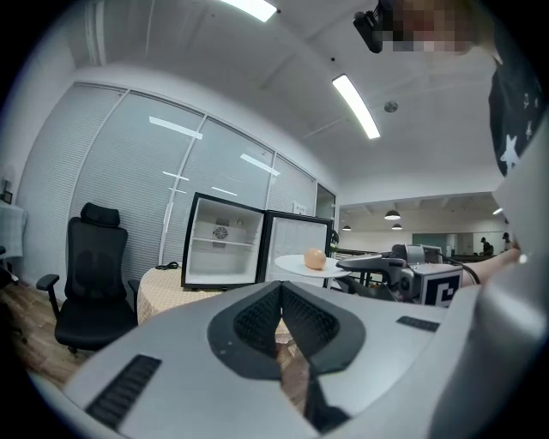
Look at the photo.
> For this image, determine the depth of the plate at pixel (296, 266). Round it. Reply in plain English.
About 0.2 metres from the camera.
> How far does the camera sit from the point at (254, 174)? Round it. Reply in plain English.
About 1.6 metres.
> Which is the more distant of the point at (334, 165) and the egg at pixel (315, 257)? Reply in plain English.
The point at (334, 165).
> For this image, determine the depth of the point at (286, 172). Round it. Reply in plain English.
The camera is 2.0 metres from the point at (286, 172).
